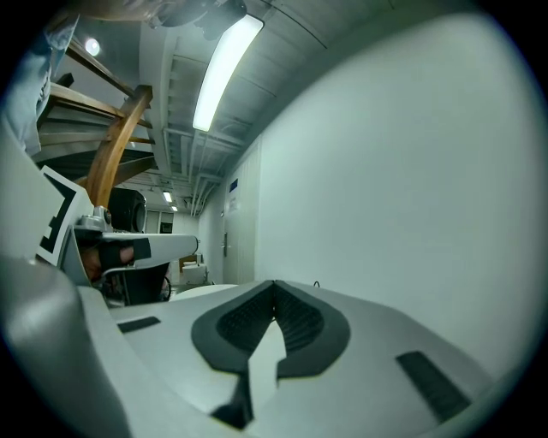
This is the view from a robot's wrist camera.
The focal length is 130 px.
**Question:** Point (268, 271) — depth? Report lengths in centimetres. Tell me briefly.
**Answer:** From where the picture was taken, point (268, 271) is about 75.3 cm away.

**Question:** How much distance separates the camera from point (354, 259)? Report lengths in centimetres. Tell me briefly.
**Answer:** The distance from the camera to point (354, 259) is 37.9 cm.

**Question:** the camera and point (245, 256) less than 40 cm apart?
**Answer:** No.

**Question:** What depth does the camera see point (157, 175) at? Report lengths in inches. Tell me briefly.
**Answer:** Seen from the camera, point (157, 175) lies at a depth of 77.4 in.

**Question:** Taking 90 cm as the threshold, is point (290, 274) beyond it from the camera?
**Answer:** No.

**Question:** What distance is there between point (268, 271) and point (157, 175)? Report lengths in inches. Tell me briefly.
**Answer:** The 3D distance between point (268, 271) and point (157, 175) comes to 111.3 in.

